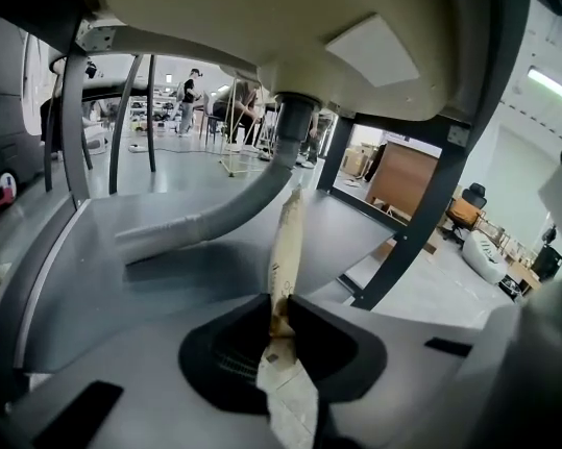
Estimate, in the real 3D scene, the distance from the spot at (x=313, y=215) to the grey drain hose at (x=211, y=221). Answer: approx. 0.226 m
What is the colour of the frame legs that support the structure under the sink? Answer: The frame legs are dark grey.
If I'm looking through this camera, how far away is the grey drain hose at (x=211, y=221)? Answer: approx. 0.160 m
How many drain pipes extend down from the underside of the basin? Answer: One drain pipe extends down from the underside of the basin.
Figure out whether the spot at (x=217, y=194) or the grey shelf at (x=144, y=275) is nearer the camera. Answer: the grey shelf at (x=144, y=275)
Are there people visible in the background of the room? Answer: Yes, people are visible.
